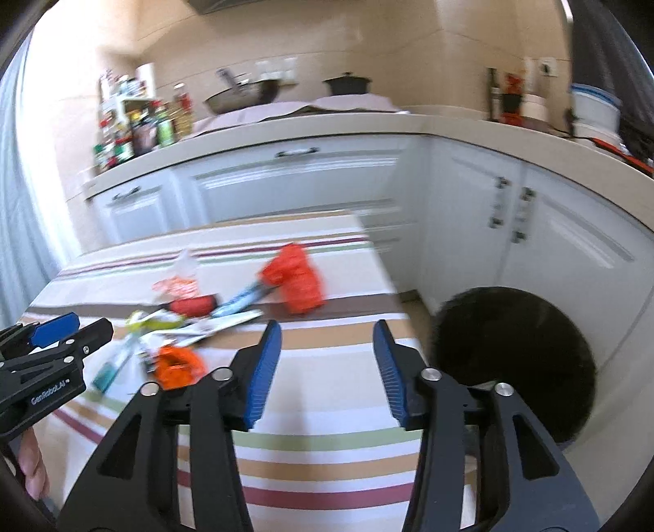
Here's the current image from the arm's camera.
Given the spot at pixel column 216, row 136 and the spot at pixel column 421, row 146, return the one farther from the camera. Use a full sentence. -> For the spot at pixel column 216, row 136 versus the spot at pixel column 421, row 146, the deeper object is the spot at pixel column 421, row 146.
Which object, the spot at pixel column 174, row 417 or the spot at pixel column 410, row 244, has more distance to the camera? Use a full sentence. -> Measured from the camera, the farther of the spot at pixel column 174, row 417 and the spot at pixel column 410, row 244 is the spot at pixel column 410, row 244.
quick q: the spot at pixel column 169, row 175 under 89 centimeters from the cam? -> Yes
